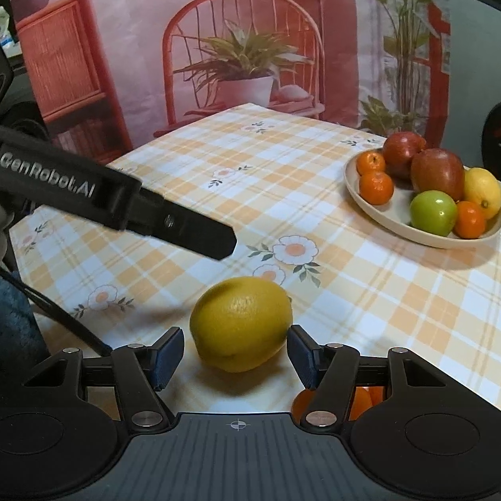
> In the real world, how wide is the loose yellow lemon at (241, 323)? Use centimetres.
5.2 cm
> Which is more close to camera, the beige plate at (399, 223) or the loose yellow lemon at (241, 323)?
the loose yellow lemon
